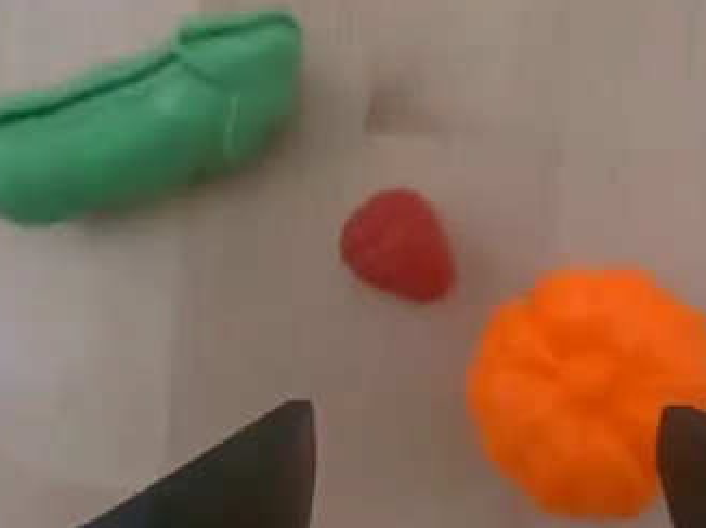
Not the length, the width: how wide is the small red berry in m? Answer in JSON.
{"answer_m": 0.029}
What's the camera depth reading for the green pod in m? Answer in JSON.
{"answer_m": 0.159}
